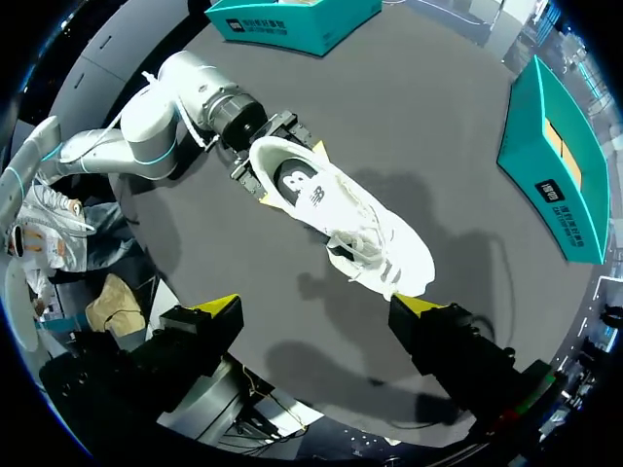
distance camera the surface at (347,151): approx. 31.5 cm
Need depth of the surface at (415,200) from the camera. approx. 29.1 cm
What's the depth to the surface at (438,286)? approx. 27.7 cm
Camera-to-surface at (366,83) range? approx. 31.2 cm
